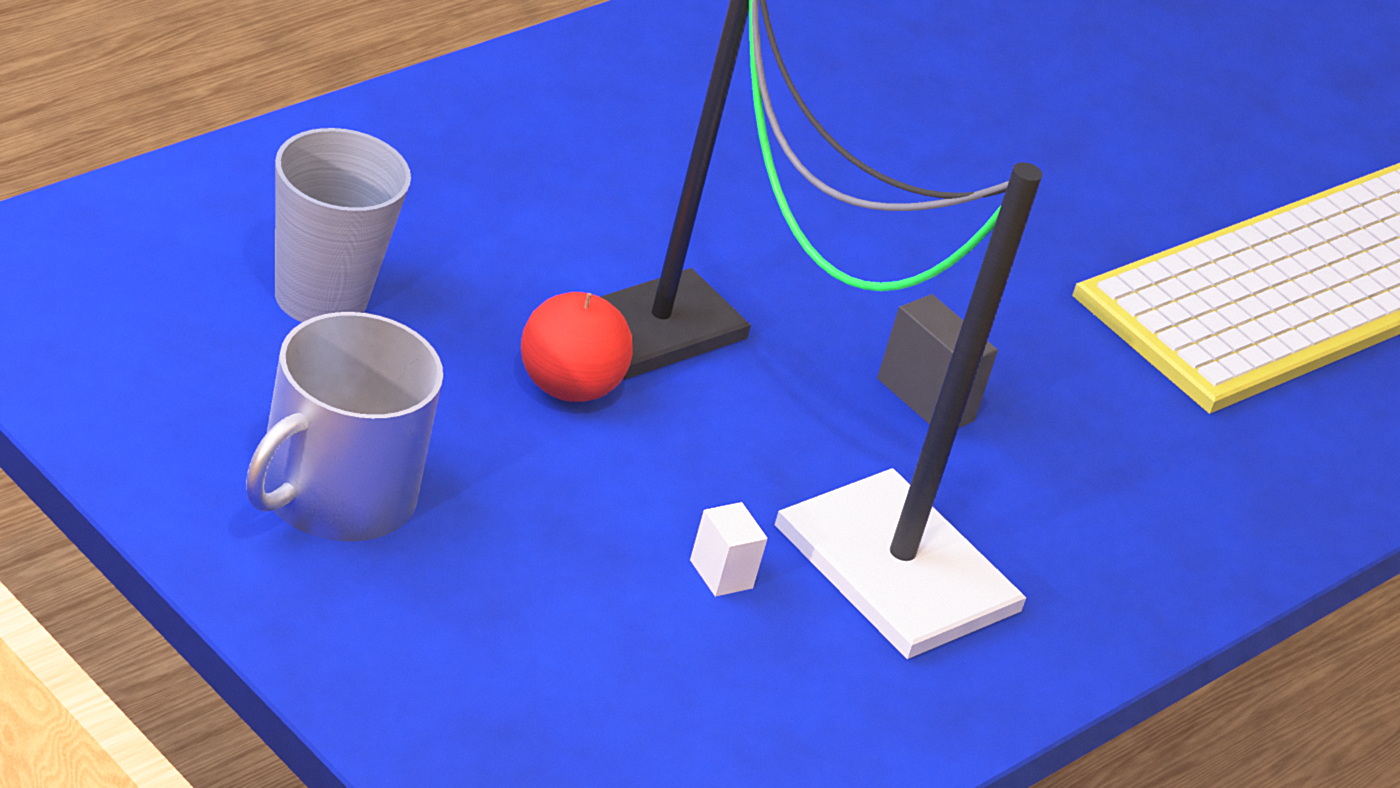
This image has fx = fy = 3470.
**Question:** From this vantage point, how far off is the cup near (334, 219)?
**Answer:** Around 203 cm.

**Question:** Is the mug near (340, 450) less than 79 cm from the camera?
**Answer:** No.

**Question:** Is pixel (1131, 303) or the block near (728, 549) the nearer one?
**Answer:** The block near (728, 549).

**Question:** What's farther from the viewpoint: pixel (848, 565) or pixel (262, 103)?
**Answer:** Pixel (262, 103).

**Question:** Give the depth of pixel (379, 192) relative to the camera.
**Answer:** Around 210 cm.

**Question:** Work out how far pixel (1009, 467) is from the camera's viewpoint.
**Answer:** Around 213 cm.

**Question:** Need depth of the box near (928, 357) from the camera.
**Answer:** Around 213 cm.

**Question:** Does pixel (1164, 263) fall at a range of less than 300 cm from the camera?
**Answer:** Yes.

